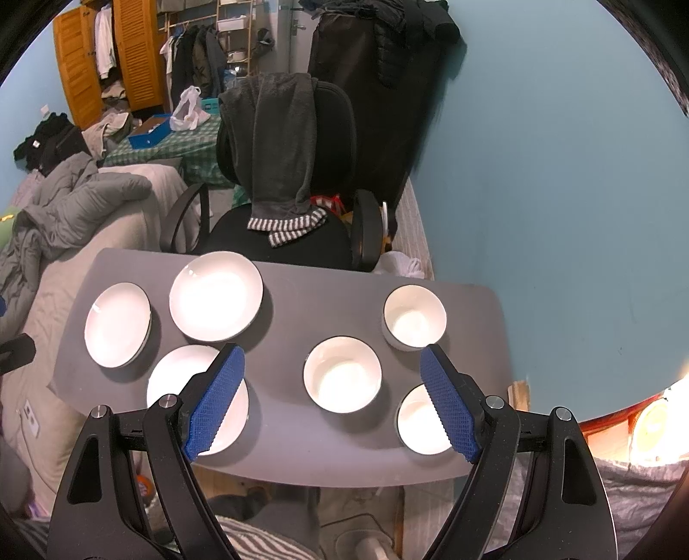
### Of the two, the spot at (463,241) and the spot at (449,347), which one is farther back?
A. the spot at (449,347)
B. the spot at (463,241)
B

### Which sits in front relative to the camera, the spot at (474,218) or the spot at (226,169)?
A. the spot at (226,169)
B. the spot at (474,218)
B

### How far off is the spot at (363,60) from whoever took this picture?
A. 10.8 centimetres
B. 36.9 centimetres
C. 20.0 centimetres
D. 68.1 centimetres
D

